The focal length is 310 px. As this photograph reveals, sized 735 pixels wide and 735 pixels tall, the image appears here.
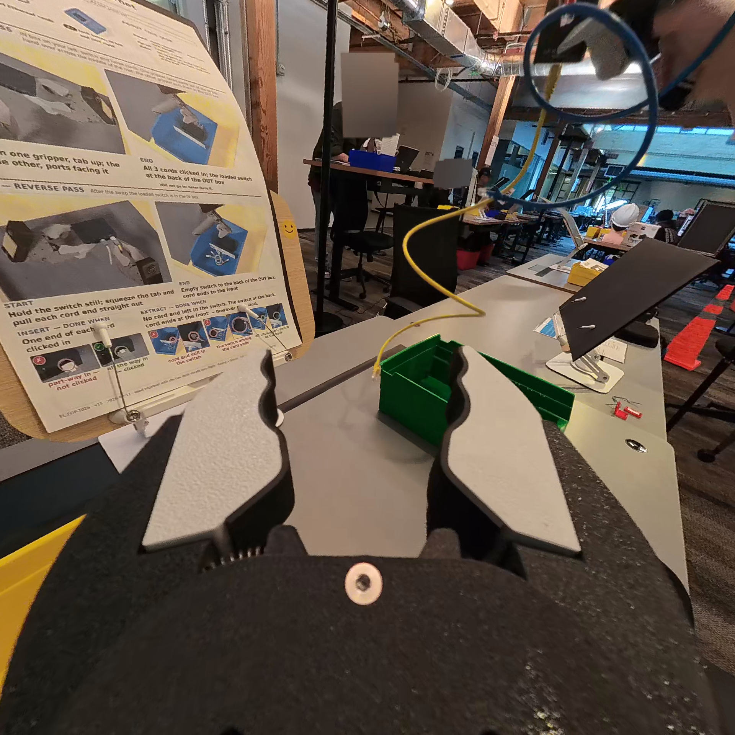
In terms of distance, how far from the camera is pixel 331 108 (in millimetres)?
1675

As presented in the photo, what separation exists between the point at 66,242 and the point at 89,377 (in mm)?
120

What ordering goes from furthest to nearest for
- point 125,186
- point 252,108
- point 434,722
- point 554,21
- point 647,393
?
point 252,108, point 647,393, point 554,21, point 125,186, point 434,722

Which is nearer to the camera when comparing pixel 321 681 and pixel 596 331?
pixel 321 681

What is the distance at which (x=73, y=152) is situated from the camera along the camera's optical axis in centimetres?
27.0

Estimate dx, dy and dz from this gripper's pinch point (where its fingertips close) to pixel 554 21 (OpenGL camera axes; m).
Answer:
(0.210, 0.378, -0.201)

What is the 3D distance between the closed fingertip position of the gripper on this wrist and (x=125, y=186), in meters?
0.324

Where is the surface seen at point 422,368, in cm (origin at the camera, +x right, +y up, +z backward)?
(11.9, -0.2, -67.0)

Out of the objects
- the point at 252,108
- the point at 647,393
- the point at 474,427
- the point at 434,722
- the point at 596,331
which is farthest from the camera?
the point at 252,108

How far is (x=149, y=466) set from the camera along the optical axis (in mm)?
72

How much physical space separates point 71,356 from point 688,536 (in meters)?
2.019

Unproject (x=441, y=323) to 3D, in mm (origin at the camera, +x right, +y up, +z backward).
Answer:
(257, 153, -1075)

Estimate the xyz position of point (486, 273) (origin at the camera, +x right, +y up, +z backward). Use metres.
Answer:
(1.826, 1.438, -4.738)

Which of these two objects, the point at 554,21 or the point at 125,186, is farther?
the point at 554,21

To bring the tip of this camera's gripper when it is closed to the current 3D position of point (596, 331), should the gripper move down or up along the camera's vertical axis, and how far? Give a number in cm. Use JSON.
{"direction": "up", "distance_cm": 7.6}

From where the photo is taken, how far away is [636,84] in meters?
4.269

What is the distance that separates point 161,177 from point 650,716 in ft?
1.457

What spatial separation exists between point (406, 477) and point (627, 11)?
566 mm

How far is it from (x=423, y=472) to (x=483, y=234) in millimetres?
5122

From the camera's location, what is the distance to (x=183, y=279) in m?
0.342

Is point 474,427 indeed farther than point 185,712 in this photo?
Yes

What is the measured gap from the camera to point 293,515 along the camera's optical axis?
39.1 cm

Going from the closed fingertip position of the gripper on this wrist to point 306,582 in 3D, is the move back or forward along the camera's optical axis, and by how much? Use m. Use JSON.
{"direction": "back", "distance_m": 0.095}

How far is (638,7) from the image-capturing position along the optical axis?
289mm

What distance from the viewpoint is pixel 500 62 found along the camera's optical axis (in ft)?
15.635

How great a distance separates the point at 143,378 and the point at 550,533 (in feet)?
1.224

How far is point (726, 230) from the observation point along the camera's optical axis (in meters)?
2.013
